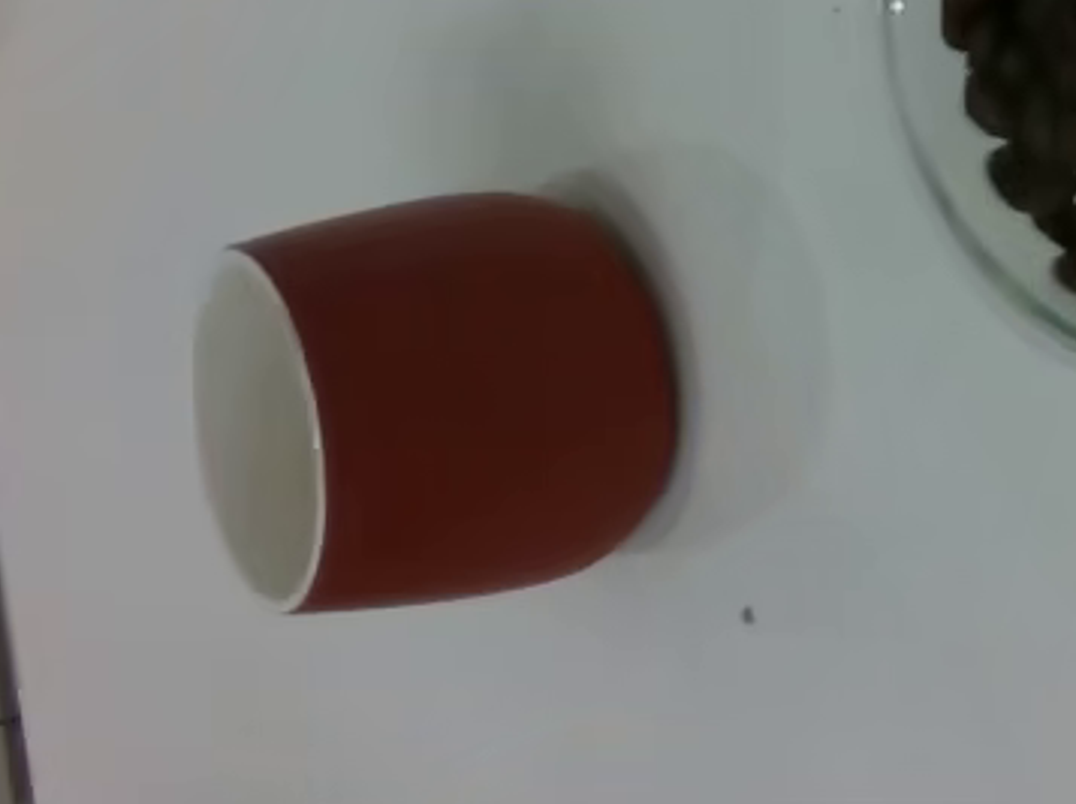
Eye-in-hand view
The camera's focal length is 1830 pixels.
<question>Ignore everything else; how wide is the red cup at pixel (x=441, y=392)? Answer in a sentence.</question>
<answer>The red cup at pixel (x=441, y=392) is approximately 0.110 meters in width.</answer>
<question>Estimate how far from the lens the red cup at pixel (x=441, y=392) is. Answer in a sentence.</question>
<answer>The red cup at pixel (x=441, y=392) lies at roughly 0.378 meters from the camera.</answer>
